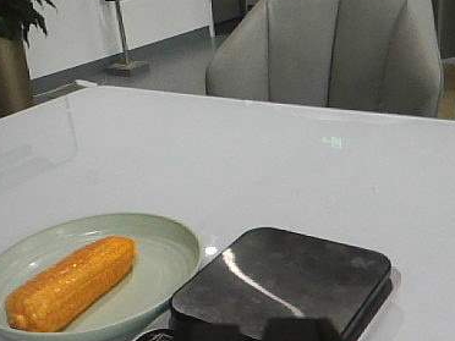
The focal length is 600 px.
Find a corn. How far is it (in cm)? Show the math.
Position in the image: (64, 289)
Endpoints: (12, 326), (135, 244)
Size in the image = √((135 − 12)² + (326 − 244)²) = 148 px
True size ≈ 12.8 cm
Distance = focal length × true size / size in the image = 600 × 12.8 / 148 = 51.9 cm
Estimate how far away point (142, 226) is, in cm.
60.8
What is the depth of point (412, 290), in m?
0.51
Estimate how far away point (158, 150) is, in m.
0.86
